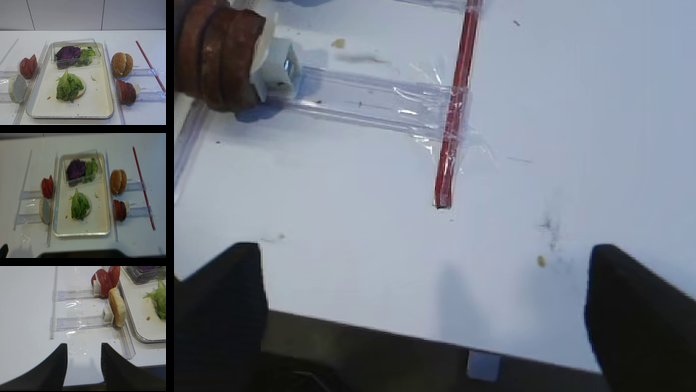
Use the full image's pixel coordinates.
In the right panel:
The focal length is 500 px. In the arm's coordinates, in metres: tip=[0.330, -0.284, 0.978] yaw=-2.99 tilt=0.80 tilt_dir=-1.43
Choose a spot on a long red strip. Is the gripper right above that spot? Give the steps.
Long red strip: pixel (465, 57)
Spot straight below the gripper: (417, 330)
Offset right in the picture ≈ 0.032 m
Offset up in the picture ≈ 0.185 m
Picture right, in the arm's axes = (cos(yaw), sin(yaw)) = (cos(-2.99), sin(-2.99)) = (-0.989, -0.151)
Picture up, in the arm's axes = (-sin(yaw), cos(yaw)) = (0.151, -0.989)
Move = offset right · picture right + offset up · picture up = 0.032 · (-0.989, -0.151) + 0.185 · (0.151, -0.989) = (-0.004, -0.188) m
Goal = tip + move = (0.330, -0.284) + (-0.004, -0.188) = (0.326, -0.472) m
Distance to move = √((-0.004)² + (-0.188)²) = 0.188 m
Lined up (within 0.02 m)? 0.188 ≥ 0.02, so no
